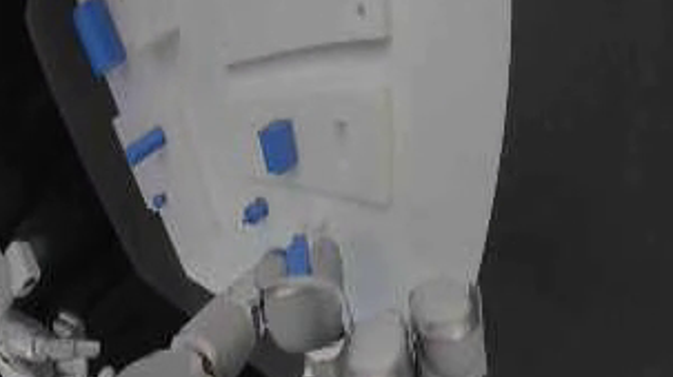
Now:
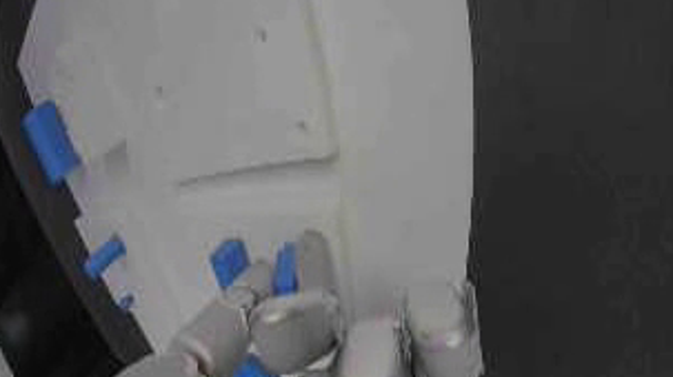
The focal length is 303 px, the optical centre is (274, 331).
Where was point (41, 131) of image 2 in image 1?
[88, 25]
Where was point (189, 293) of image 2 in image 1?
[226, 187]
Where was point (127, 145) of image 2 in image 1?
[179, 33]
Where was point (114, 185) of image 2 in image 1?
[160, 75]
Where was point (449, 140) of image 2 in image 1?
[491, 42]
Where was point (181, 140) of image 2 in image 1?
[239, 24]
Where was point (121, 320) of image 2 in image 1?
[148, 223]
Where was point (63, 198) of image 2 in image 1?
[100, 94]
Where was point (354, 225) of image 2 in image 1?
[399, 111]
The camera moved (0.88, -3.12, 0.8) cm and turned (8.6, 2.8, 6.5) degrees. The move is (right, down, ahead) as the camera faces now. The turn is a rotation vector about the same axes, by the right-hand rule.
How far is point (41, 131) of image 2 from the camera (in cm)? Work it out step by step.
Same point in image 1: (88, 25)
Lens distortion: too large to triangulate
Estimated depth ≈ 20.2 cm
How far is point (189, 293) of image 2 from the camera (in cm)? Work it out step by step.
Same point in image 1: (226, 187)
Lens distortion: too large to triangulate
Estimated depth ≈ 24.6 cm
